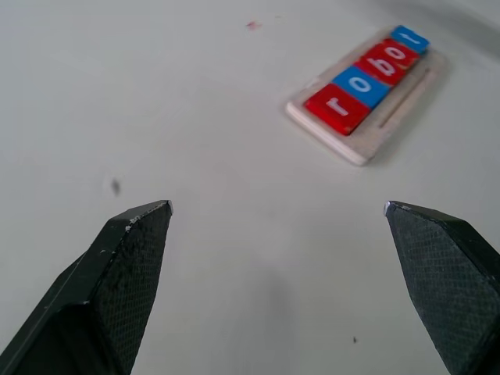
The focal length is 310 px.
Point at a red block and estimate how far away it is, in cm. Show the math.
Pixel: (330, 105)
Edge pixels: (316, 93), (359, 124)
Size in pixels = √((359 − 316)² + (124 − 93)²) = 53 px
Physical size ≈ 3.2 cm
Distance from the camera = focal length × physical size / size in pixels = 310 × 3.2 / 53 = 18.7 cm
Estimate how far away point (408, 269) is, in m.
0.088
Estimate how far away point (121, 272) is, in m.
0.066
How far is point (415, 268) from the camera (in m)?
0.084
